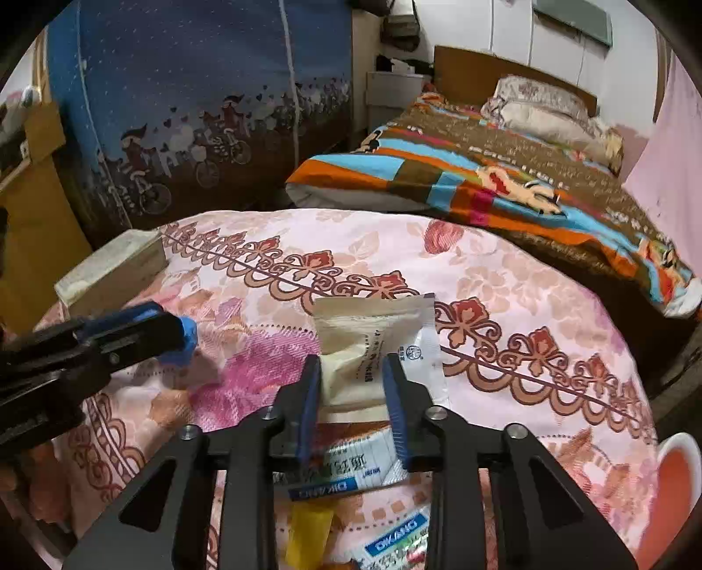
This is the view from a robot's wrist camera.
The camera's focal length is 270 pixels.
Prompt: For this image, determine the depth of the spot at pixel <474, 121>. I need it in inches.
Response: 47.0

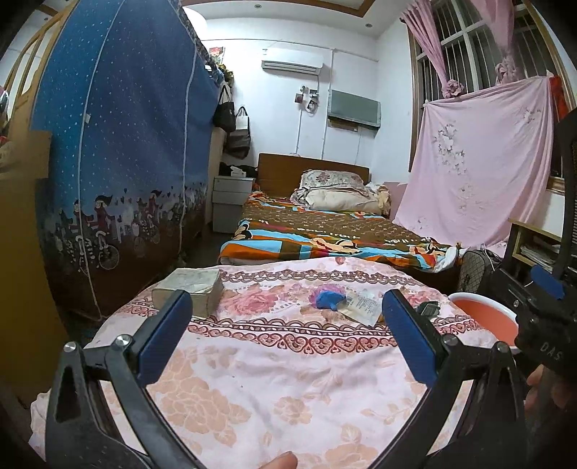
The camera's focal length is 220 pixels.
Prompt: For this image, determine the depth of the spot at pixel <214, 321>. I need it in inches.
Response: 11.0

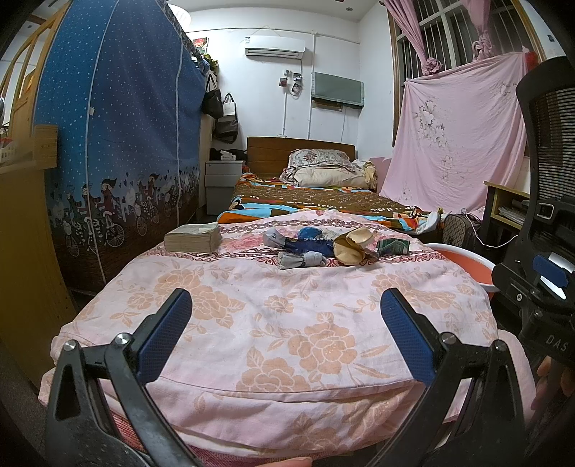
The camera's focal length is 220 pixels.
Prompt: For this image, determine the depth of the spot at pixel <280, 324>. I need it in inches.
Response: 8.0

